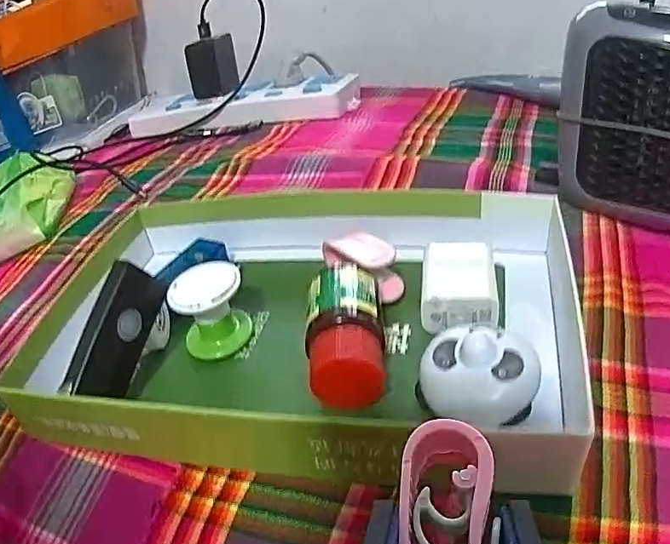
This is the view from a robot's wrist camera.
As the crow flies, the white charger at (462, 283) to the green-and-white suction holder at (210, 309) is 10.6 centimeters.
As for pixel (168, 141) and the white charger at (462, 283), the farther away is pixel (168, 141).
The estimated depth of the green-and-white suction holder at (210, 309) from the camera is 21.4 centimeters.
The distance between the lens and the red-capped bottle at (347, 326) is 19.1 centimeters.
Of pixel (57, 432) and the grey heater at (662, 122), the one in front from the camera's view is pixel (57, 432).
